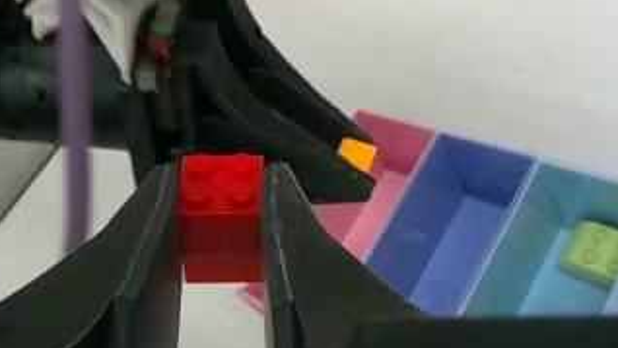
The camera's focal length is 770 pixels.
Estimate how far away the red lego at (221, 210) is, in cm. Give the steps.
Actual size ≈ 2.3 cm
Edges: (221, 156), (221, 280)
Apparent size = 280 - 156 = 124 px
Distance = focal length · actual size / apparent size = 770 · 2.3 / 124 = 14.3 cm
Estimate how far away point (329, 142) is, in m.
0.37
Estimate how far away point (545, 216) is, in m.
0.50
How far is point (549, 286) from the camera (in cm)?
49.5
